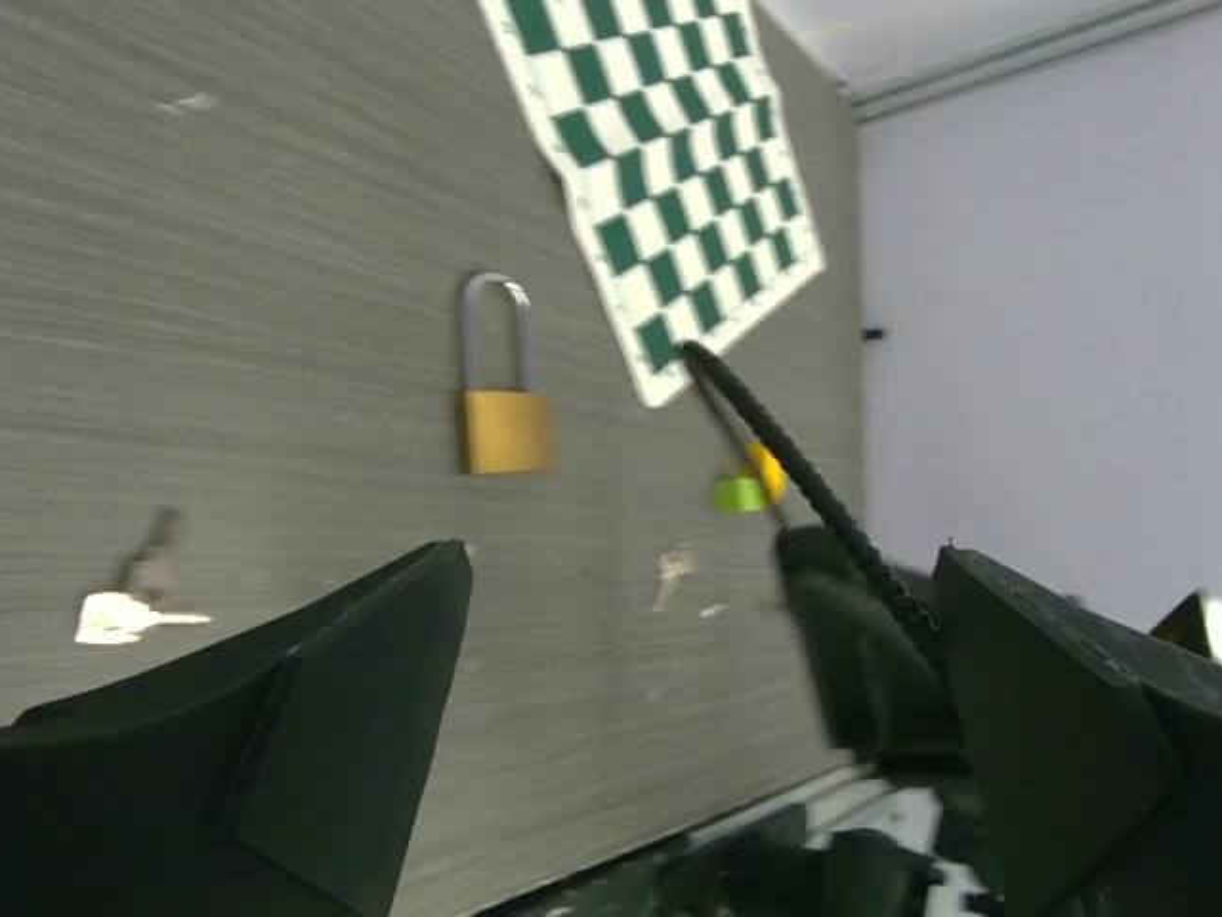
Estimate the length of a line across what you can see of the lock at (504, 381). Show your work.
Real size ≈ 11.8 cm
Opposite edges: (498, 274), (510, 473)
Size in pixels = √((510 - 498)² + (473 - 274)²) = 199 px
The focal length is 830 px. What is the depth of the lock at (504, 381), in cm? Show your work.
Distance = focal length × real size / size in pixels = 830 × 11.8 / 199 = 49.2 cm
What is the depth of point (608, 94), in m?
0.572
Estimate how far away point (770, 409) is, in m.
0.727
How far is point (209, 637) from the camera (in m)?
0.337
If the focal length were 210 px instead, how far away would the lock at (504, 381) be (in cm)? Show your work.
Distance = focal length × real size / size in pixels = 210 × 11.8 / 199 = 12.5 cm
